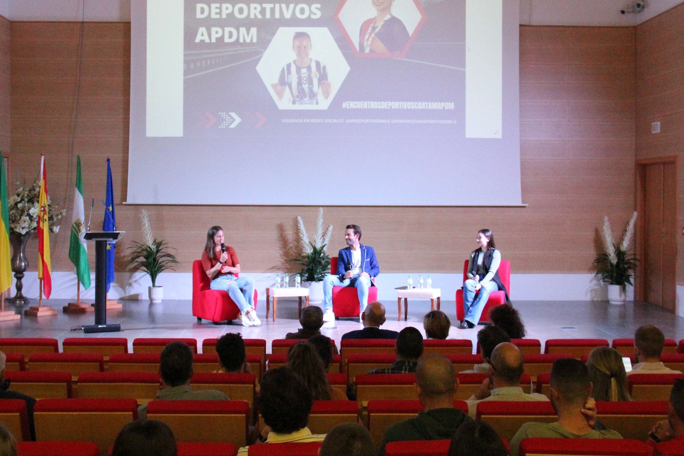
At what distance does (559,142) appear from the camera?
10.7m

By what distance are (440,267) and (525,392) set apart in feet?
23.1

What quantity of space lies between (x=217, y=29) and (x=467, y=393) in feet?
25.2

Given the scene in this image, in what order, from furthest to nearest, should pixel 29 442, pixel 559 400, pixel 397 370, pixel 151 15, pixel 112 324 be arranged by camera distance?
1. pixel 151 15
2. pixel 112 324
3. pixel 397 370
4. pixel 559 400
5. pixel 29 442

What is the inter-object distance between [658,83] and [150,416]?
947 cm

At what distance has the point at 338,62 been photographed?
399 inches

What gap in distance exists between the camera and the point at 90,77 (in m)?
10.3

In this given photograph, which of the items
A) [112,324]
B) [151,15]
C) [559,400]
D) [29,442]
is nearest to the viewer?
[29,442]

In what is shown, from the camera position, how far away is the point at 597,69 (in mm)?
10750

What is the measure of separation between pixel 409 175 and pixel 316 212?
142cm

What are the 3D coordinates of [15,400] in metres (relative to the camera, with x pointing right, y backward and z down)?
(-1.22, -2.65, 0.65)

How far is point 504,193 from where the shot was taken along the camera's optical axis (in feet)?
34.3

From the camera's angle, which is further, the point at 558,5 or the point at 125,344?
the point at 558,5

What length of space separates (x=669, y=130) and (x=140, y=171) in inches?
285

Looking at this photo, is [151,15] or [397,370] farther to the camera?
[151,15]

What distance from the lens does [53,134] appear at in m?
10.3

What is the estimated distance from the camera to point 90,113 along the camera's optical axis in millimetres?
10320

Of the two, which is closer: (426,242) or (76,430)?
(76,430)

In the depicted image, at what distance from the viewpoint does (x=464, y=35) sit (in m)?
10.2

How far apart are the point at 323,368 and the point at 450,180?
737cm

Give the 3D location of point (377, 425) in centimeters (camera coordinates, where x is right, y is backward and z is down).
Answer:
(13, -276, 75)

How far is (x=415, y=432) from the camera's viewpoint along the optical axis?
245 cm

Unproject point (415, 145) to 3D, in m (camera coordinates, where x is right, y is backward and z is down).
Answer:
(1.03, -10.23, -1.16)
